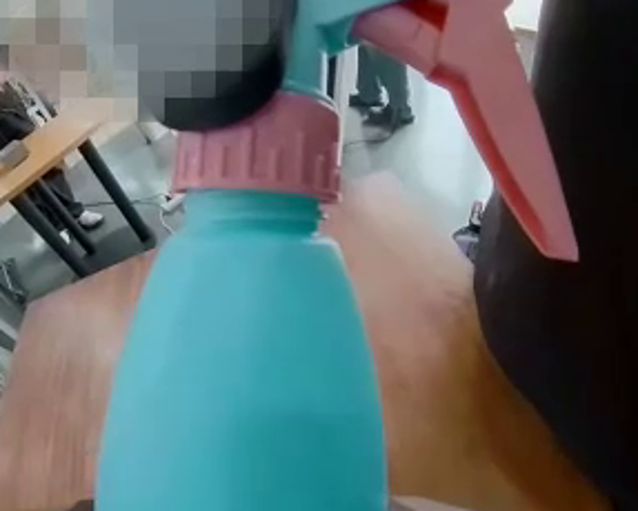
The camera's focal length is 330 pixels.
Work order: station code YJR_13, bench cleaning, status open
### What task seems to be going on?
Possibly picking up or moving a spray bottle

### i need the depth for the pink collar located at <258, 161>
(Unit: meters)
0.06

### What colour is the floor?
Grey

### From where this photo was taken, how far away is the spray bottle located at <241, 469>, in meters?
0.04

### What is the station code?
YJR_13

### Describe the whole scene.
A teal spray bottle with a pink collar and trigger fills the foreground, in front of a brown wooden surface. A large dark shape is on the right, and part of the upper left is pixelated. Behind are a grey floor, another table with dark legs, and the legs and feet of people.

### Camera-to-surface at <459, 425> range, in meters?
0.24

